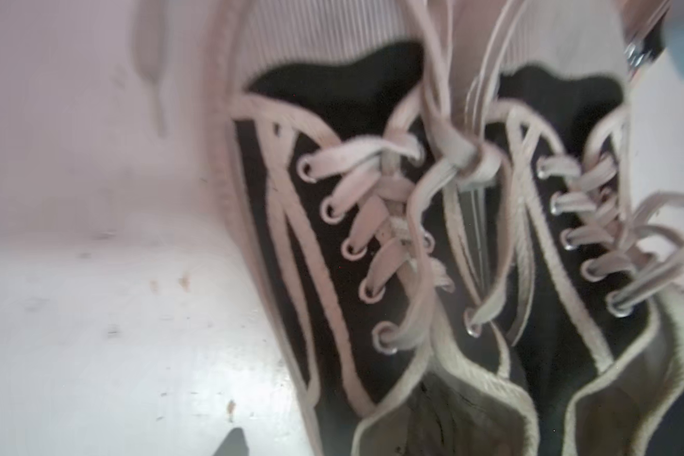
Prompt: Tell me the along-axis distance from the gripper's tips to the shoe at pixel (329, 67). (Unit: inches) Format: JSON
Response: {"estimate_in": 2.9}

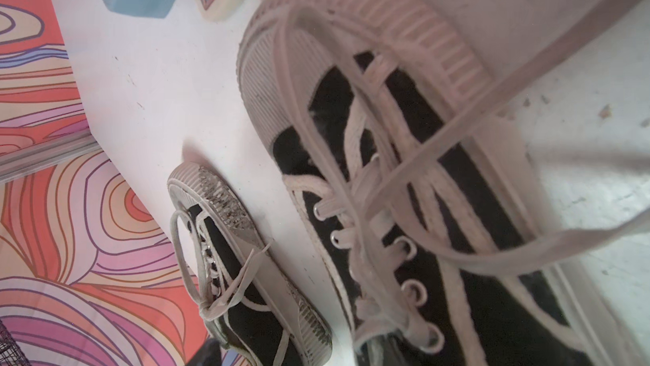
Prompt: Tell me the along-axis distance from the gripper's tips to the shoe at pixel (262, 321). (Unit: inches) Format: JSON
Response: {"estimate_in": 4.6}

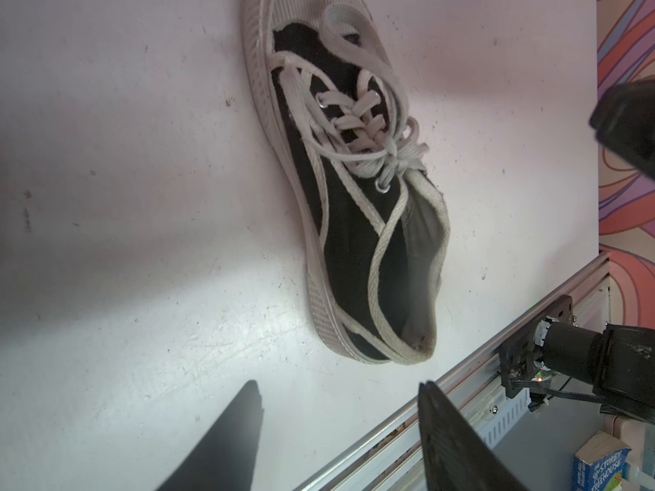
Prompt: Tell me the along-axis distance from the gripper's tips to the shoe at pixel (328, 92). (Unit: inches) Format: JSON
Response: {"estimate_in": 4.6}

